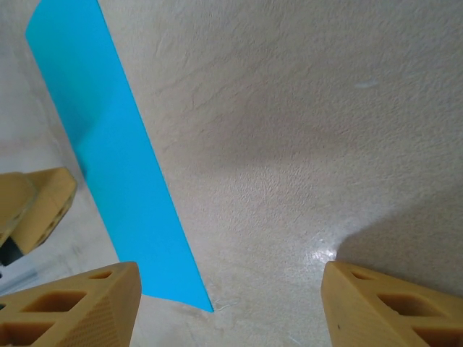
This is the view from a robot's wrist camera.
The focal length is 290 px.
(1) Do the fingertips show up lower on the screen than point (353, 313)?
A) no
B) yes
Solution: A) no
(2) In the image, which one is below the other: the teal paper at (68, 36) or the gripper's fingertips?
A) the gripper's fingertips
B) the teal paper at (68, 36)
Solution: A) the gripper's fingertips
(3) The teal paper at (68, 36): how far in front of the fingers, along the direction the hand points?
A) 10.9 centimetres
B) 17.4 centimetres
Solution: A) 10.9 centimetres
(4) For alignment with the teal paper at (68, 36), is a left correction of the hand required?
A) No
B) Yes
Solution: B) Yes
